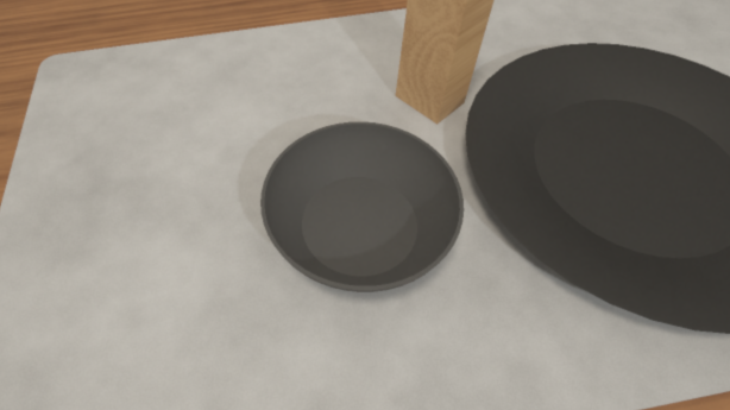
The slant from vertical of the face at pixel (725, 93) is 75°.
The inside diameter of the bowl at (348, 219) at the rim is 10.5cm.
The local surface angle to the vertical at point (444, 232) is 31°.
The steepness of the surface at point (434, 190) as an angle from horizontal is 55°.
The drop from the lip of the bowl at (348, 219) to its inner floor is 2.9cm.
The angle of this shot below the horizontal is 57°.
